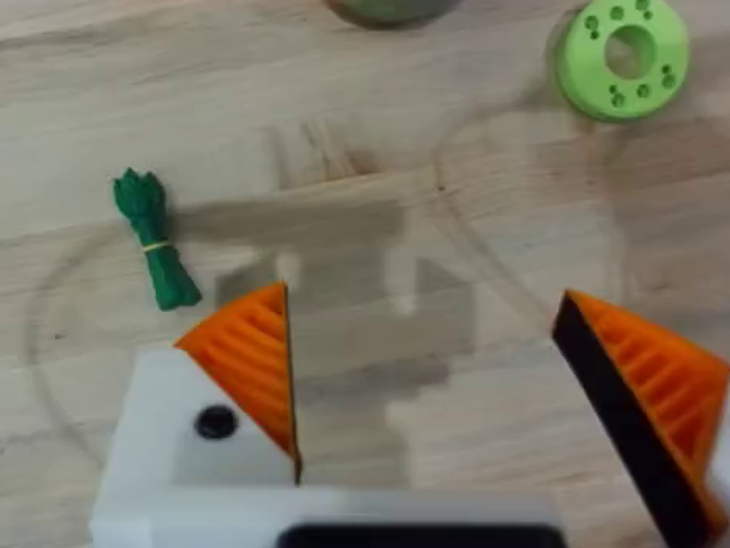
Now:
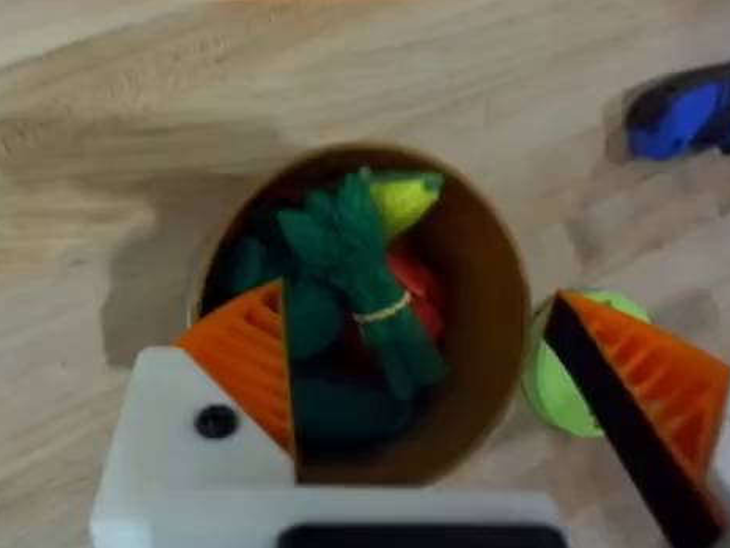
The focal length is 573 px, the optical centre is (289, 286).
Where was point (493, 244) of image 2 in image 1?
out of view
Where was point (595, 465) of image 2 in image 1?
[613, 158]
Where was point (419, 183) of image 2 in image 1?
out of view
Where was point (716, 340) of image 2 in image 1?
out of view
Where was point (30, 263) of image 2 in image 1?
out of view
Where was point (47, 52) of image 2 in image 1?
out of view
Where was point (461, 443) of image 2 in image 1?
out of view
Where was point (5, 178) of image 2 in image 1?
out of view
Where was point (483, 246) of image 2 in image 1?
out of view
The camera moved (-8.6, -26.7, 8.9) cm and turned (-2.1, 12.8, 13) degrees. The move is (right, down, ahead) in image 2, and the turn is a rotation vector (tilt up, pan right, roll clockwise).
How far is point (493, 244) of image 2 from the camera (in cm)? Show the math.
Same point in image 1: out of view, so can't triangulate
Depth by eye ≈ 23.8 cm
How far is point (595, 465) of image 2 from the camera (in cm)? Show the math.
Same point in image 1: (613, 158)
Lens distortion: small
Corrected for the turn = (613, 158) rotated by (2.1, -12.8, -13) degrees = (429, 97)
Shift in y = 97 - 465 = -368 px
Pixels from centre = 97 - 286 = -189 px
Depth = (focal length × move down - pixels from centre × move ahead) / shift = (573 × (-26.7) - (-189) × 8.9) / (-368) = (-15299.1 - (-1682.1)) / (-368) = -13617 / (-368) = 37.0 cm
